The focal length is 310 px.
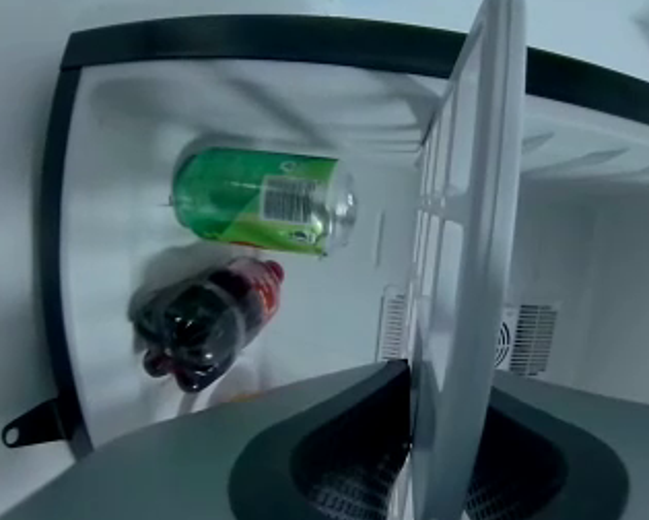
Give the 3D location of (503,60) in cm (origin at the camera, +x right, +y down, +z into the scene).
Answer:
(3.5, -4.1, 4.7)

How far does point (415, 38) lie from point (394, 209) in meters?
0.22

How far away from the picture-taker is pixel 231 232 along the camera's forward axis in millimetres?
195

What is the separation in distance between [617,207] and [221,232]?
0.35 meters

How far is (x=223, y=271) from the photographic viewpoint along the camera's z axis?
223 millimetres

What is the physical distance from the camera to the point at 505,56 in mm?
47

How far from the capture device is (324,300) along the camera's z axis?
1.107ft

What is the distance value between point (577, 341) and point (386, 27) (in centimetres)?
37.6

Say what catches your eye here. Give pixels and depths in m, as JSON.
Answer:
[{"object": "green can", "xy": [262, 197], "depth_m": 0.182}]

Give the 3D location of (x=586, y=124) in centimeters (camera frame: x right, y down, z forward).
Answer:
(9.8, -5.0, 8.3)

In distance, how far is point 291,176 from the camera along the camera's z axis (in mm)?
179

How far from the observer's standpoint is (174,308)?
0.571ft

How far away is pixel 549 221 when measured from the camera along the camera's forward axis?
26.6 cm

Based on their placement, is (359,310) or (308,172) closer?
(308,172)

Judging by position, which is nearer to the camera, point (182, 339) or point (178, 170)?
point (182, 339)

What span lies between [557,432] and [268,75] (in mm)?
146

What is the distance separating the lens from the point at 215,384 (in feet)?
0.91

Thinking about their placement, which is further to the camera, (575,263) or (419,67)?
(575,263)
